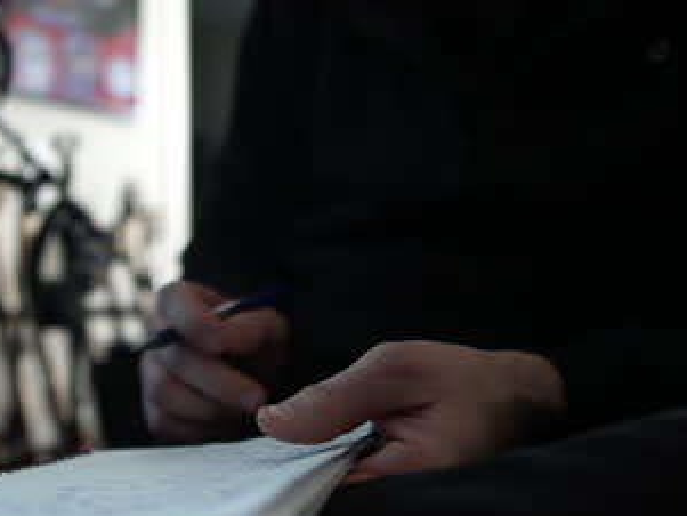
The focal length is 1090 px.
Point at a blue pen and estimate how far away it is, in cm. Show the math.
Position in the image: (217, 313)
Opposite edges: (135, 350), (284, 288)
Span in the image = √((284 - 135)² + (350 - 288)²) = 161 px
Actual span ≈ 11.4 cm
Depth = focal length × actual span / span in the image = 1090 × 11.4 / 161 = 77.2 cm
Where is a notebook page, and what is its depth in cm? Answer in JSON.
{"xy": [85, 503], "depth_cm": 46.5}
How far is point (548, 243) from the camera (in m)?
0.843
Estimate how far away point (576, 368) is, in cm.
68.0
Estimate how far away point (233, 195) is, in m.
1.126
